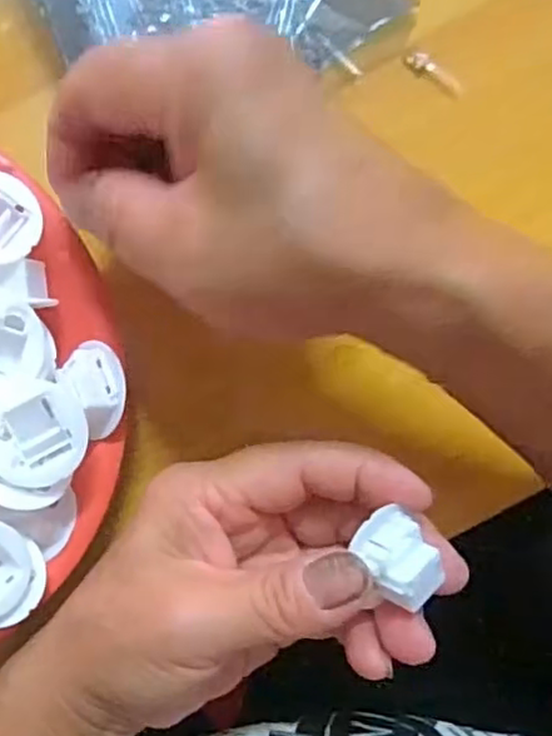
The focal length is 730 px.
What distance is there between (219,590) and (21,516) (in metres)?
0.077

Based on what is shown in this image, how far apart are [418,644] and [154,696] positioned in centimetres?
8.0

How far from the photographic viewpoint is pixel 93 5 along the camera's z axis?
0.272m

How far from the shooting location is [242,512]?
0.222 metres

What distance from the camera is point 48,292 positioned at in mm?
247

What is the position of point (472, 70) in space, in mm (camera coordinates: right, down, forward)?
(69, -107, 305)

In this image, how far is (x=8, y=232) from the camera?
23.6 centimetres

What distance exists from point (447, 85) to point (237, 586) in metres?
0.203

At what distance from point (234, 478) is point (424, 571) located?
6.1cm

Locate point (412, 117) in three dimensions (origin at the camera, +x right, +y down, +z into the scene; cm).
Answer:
(4.7, -9.0, 30.0)

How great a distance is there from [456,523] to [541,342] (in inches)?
5.22

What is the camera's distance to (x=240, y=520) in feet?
0.730

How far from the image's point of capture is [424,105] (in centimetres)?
30.2

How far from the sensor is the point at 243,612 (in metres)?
0.198

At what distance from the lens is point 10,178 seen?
0.786 ft

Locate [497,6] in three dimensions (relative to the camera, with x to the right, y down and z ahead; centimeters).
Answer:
(7.8, -13.0, 31.1)

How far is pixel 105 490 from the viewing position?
0.796ft

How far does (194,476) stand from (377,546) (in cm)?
5.8
